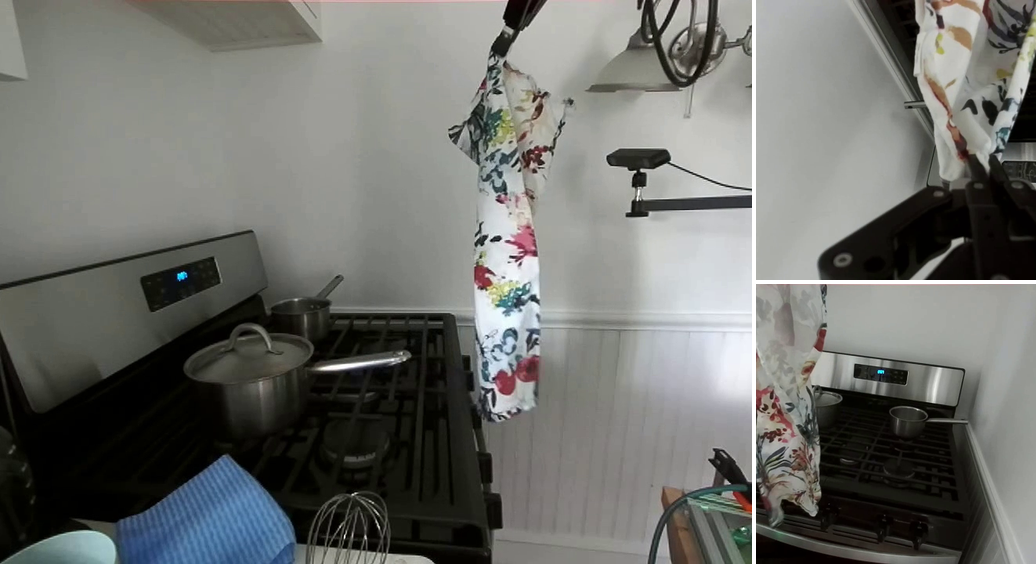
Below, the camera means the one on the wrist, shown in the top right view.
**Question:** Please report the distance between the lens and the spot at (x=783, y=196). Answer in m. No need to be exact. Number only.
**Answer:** 0.61

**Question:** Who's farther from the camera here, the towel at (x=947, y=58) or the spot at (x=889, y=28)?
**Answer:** spot at (x=889, y=28)

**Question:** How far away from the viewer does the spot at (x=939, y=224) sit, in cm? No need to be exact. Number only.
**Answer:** 12

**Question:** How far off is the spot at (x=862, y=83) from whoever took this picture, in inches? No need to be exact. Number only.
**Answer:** 32

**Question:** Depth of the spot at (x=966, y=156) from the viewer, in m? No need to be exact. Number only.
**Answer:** 0.16

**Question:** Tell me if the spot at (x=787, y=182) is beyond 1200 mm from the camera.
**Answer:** No.

